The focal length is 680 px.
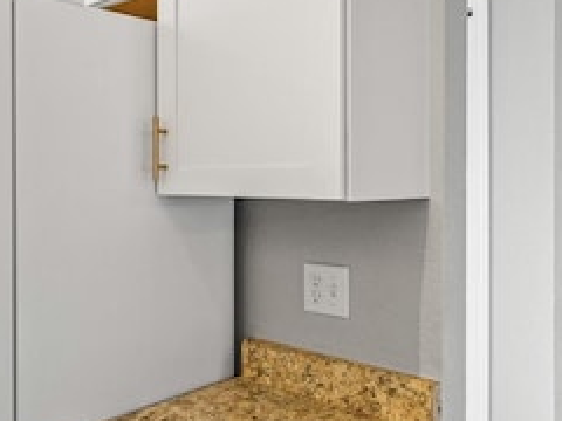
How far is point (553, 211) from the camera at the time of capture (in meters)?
2.59

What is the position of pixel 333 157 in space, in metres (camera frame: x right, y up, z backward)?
(0.08, 0.09, -1.24)

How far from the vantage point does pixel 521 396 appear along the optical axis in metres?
2.83

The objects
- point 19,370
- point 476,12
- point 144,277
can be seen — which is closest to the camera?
point 19,370

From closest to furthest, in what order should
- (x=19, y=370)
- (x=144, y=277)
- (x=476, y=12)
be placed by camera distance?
(x=19, y=370)
(x=144, y=277)
(x=476, y=12)

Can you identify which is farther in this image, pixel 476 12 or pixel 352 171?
pixel 476 12

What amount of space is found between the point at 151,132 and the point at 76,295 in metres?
0.39

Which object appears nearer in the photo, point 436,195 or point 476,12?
point 436,195

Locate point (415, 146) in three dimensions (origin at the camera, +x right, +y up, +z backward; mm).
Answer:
(258, 133, -1440)

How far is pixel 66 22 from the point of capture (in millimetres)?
1254

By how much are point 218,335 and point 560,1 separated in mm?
1647

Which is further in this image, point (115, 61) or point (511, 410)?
point (511, 410)

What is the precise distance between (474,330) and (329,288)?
1.46 metres

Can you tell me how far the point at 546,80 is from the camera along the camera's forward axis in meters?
2.69

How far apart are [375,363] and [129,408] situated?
54 cm

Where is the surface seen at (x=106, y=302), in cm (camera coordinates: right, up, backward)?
(-36, -19, -136)

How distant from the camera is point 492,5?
2.81 meters

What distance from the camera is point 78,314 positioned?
131cm

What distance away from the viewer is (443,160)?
1.48 m

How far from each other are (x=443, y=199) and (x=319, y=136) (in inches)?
14.2

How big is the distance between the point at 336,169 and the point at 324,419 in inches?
22.6

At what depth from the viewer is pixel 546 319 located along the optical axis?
109 inches

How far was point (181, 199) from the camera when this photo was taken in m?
1.53
